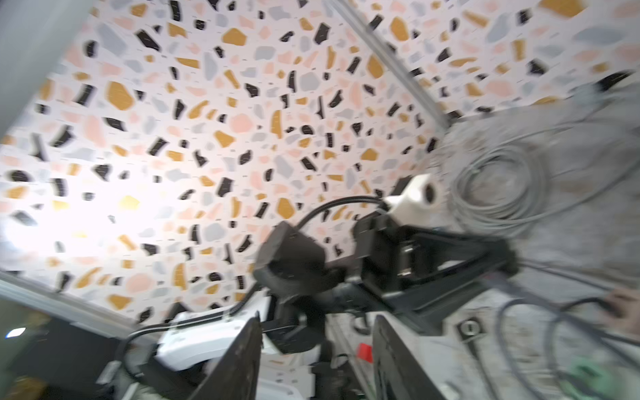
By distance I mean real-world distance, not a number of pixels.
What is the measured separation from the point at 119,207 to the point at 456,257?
75.8 centimetres

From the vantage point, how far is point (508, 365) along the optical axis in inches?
13.85

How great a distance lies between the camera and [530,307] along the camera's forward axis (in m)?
0.364

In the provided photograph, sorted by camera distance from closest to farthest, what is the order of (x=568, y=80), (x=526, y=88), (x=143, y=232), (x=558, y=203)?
(x=558, y=203)
(x=568, y=80)
(x=526, y=88)
(x=143, y=232)

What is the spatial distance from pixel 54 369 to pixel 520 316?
108.2cm

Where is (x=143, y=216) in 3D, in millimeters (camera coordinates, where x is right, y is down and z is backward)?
(-479, 41, -611)

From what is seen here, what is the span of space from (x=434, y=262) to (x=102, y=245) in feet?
2.572

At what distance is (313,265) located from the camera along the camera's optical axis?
23.1 cm

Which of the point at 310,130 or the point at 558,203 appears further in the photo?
the point at 310,130

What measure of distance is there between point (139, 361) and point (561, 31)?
2.853 ft

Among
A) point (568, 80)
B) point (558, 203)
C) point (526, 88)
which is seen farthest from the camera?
point (526, 88)

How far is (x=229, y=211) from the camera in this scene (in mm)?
671

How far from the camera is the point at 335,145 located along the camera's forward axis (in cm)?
72.7

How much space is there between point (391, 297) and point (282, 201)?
0.564 metres

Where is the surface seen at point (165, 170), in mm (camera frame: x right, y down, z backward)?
(-420, -75, -611)

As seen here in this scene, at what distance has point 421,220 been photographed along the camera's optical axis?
0.222 metres

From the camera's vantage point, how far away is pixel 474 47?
53.9 centimetres

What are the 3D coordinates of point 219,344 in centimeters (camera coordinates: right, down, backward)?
(-13.3, 17.8, -30.0)

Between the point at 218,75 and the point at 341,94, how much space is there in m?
0.352

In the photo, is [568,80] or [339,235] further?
[339,235]

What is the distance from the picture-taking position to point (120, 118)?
56.9 centimetres

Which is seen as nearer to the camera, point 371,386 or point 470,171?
point 371,386

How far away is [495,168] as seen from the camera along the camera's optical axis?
1.761 feet
